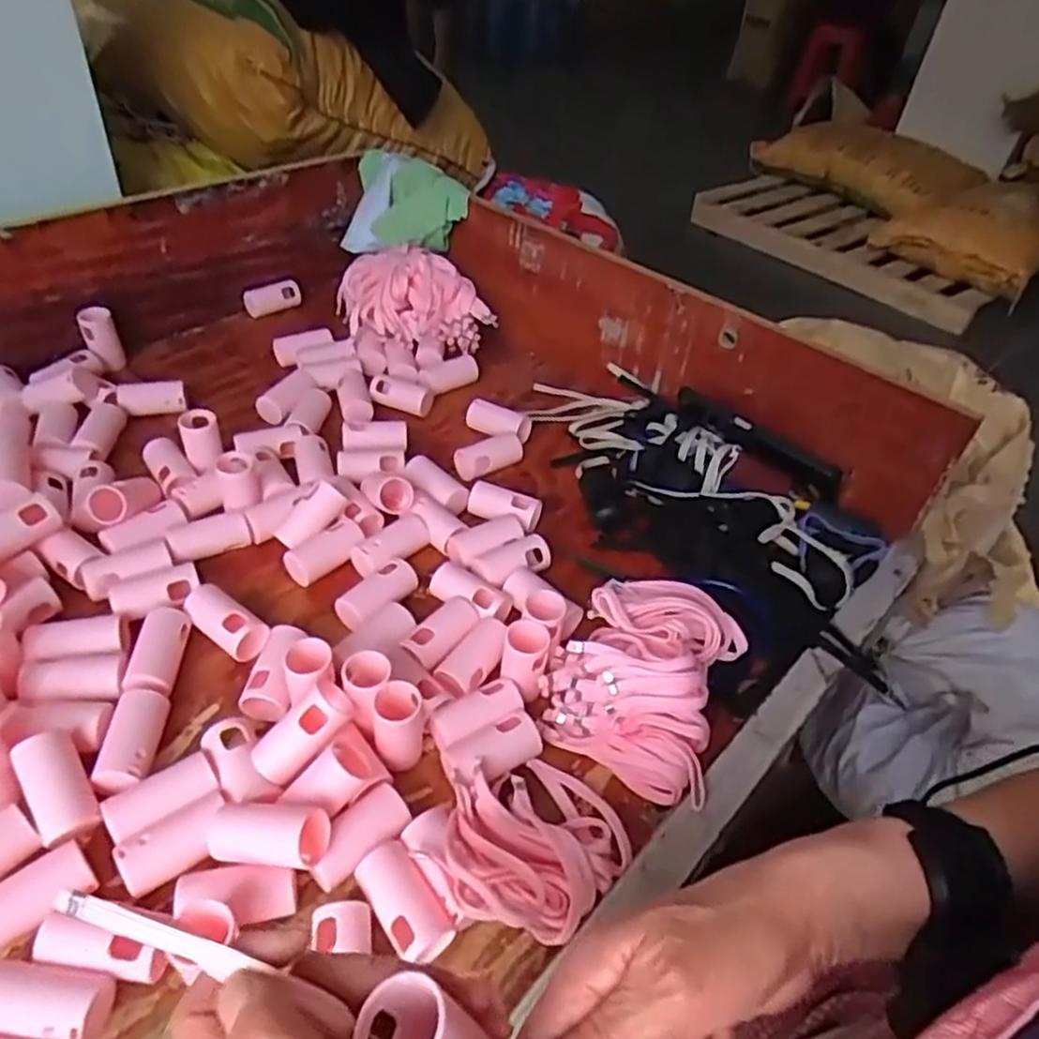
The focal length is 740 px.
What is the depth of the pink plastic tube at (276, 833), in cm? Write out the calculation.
Edges: (208, 828), (329, 840)
True size ≈ 6.7 cm
Size in the image = √((329 - 208)² + (840 - 828)²) = 122 px
Depth = focal length × true size / size in the image = 740 × 6.7 / 122 = 40.6 cm
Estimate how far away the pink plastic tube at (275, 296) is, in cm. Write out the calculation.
Edges: (244, 307), (300, 291)
True size ≈ 7.3 cm
Size in the image = √((300 - 244)² + (307 - 291)²) = 58 px
Depth = focal length × true size / size in the image = 740 × 7.3 / 58 = 93.1 cm
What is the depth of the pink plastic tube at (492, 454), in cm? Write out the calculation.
Edges: (455, 469), (521, 442)
True size ≈ 6.8 cm
Size in the image = √((521 - 455)² + (469 - 442)²) = 71 px
Depth = focal length × true size / size in the image = 740 × 6.8 / 71 = 70.9 cm
